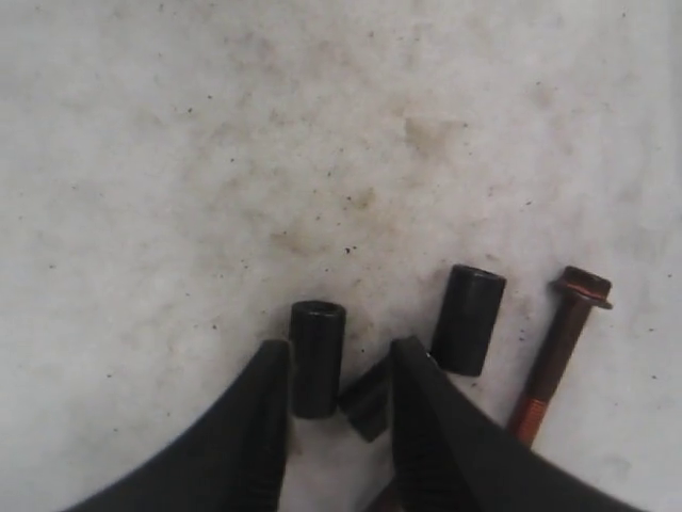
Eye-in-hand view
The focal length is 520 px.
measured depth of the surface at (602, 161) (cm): 18.7
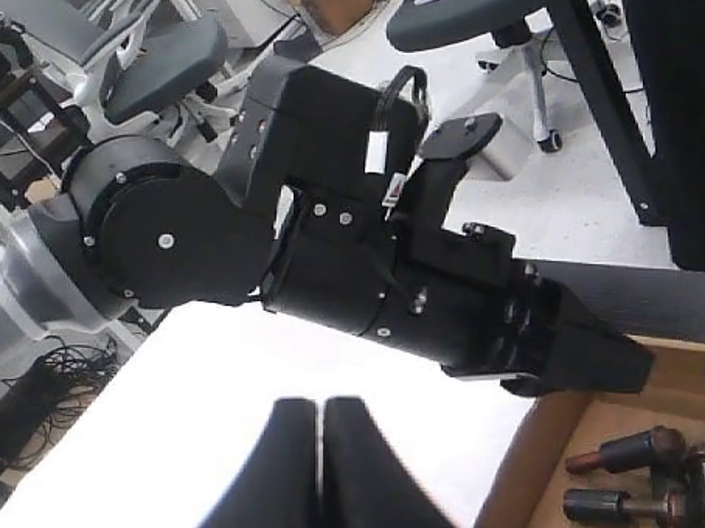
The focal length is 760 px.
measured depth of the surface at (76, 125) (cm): 216.2
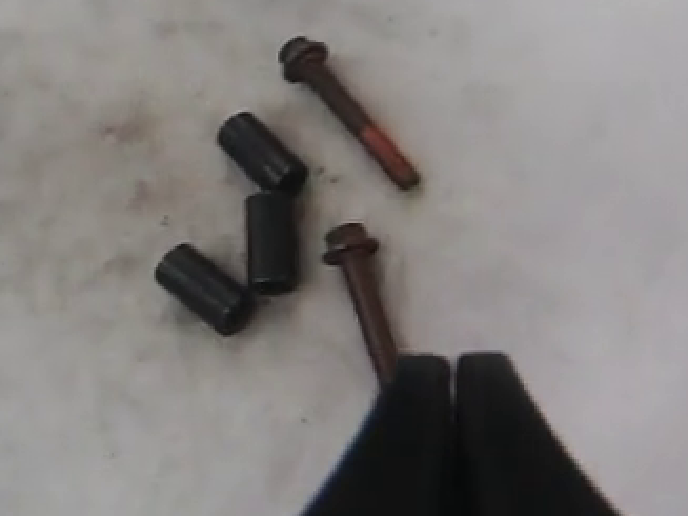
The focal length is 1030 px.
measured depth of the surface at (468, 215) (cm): 37.0
